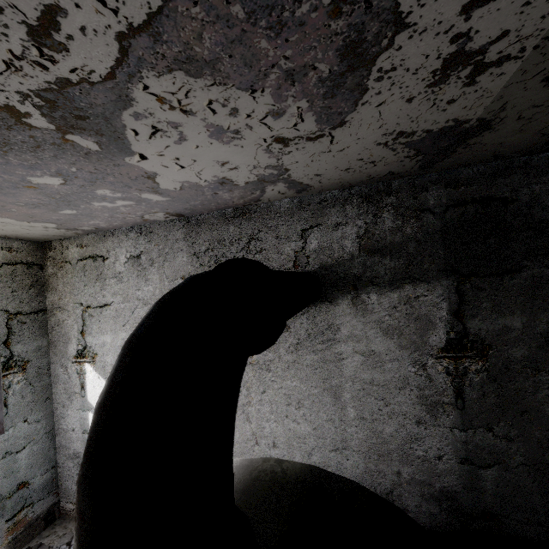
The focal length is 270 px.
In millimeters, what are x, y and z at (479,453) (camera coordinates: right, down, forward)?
(3284, 2871, 4406)

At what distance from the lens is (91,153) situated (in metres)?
3.01

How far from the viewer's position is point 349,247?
4965 millimetres

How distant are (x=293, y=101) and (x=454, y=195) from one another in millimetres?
3476

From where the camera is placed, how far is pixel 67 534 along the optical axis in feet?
20.6

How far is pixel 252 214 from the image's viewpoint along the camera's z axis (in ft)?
18.0

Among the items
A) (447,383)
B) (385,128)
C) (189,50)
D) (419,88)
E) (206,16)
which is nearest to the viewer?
(206,16)

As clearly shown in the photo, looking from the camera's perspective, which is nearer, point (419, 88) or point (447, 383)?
point (419, 88)

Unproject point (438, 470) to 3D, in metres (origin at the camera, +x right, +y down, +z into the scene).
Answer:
(2.73, 3.26, 4.56)

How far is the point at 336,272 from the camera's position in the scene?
5.02 meters

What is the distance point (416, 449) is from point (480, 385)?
1.52 metres

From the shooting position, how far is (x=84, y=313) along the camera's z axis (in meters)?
6.65

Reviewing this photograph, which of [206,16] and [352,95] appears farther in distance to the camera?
[352,95]

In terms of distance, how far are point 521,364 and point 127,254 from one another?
7731 mm

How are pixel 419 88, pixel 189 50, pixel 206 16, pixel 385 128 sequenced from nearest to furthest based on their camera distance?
pixel 206 16 → pixel 189 50 → pixel 419 88 → pixel 385 128

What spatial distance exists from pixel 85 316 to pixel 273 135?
638 cm

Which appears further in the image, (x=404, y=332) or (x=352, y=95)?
(x=404, y=332)

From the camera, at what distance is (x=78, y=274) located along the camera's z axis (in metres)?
6.71

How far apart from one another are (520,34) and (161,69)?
255 centimetres

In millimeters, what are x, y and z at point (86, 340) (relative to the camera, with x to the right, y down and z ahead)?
(-4550, 1606, 6633)

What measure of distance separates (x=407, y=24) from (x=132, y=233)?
6121mm

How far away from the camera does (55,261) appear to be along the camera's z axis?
272 inches

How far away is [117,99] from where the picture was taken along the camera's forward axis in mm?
2209
